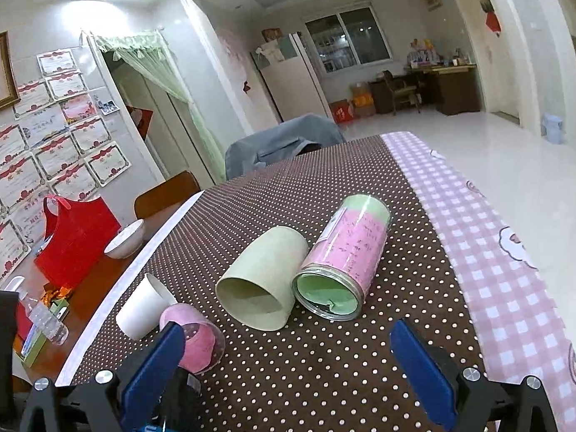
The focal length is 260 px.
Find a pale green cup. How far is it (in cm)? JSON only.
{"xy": [264, 280], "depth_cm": 22.6}
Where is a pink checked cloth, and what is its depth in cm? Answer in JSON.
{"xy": [508, 276], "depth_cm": 18.5}
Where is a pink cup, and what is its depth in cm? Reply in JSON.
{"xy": [199, 338], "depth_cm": 24.4}
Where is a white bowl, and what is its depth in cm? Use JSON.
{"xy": [126, 240], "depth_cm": 64.8}
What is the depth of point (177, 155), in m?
2.25
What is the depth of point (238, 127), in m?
2.21
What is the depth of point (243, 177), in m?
0.78
